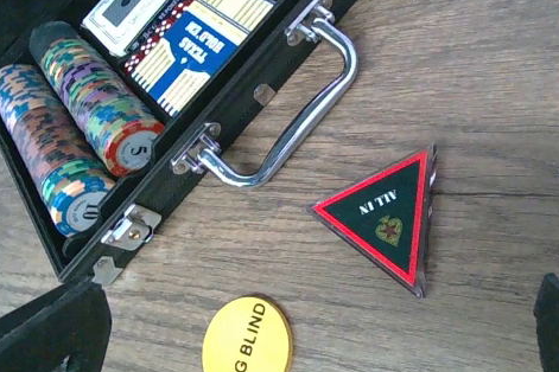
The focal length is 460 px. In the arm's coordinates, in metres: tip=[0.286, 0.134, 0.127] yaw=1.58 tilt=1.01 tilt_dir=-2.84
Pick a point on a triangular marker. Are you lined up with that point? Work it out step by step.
Triangular marker: at (382, 213)
Where the gripper would land, going straight down: (436, 350)
Offset right in the picture ≈ -0.014 m
Offset up in the picture ≈ 0.056 m
Picture right, in the arm's axes = (cos(yaw), sin(yaw)) = (cos(1.58), sin(1.58)) = (-0.009, 1.000)
Picture up, in the arm's axes = (-sin(yaw), cos(yaw)) = (-1.000, -0.009)
Move = offset right · picture right + offset up · picture up = -0.014 · (-0.009, 1.000) + 0.056 · (-1.000, -0.009) = (-0.056, -0.015) m
New position = tip + move = (0.286, 0.134) + (-0.056, -0.015) = (0.230, 0.119) m
Distance to move = √((-0.056)² + (-0.015)²) = 0.058 m
Lined up (within 0.02 m)? 0.058 ≥ 0.02, so no
